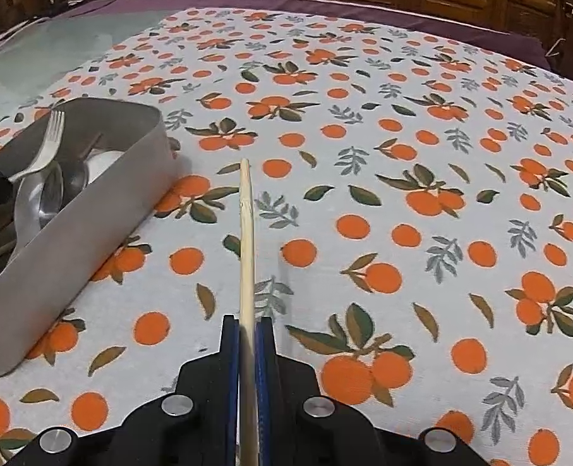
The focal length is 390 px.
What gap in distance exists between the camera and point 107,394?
169 millimetres

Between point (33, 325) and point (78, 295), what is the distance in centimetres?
3.7

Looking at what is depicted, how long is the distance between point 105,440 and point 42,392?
0.14 meters

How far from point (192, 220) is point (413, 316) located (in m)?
0.15

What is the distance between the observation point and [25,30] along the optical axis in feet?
2.53

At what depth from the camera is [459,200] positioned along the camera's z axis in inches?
10.29

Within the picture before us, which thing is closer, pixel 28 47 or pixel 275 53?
pixel 275 53

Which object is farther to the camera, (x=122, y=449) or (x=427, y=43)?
(x=427, y=43)

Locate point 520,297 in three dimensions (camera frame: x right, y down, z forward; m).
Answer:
(0.143, 0.038, 0.204)

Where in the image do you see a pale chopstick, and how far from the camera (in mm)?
(246,250), 146 mm

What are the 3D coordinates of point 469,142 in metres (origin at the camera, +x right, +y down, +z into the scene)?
(0.163, -0.079, 0.312)

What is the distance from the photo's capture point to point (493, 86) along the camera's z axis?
39.8 centimetres

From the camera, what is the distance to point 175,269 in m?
0.22

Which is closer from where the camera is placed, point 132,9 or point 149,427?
point 149,427

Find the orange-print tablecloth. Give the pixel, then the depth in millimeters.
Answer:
[439,200], 261 millimeters

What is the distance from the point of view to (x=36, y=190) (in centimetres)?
22.6

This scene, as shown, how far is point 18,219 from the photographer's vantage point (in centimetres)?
22.1

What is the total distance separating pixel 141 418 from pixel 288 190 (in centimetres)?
21.4

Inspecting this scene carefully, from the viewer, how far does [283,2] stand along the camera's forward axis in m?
1.04
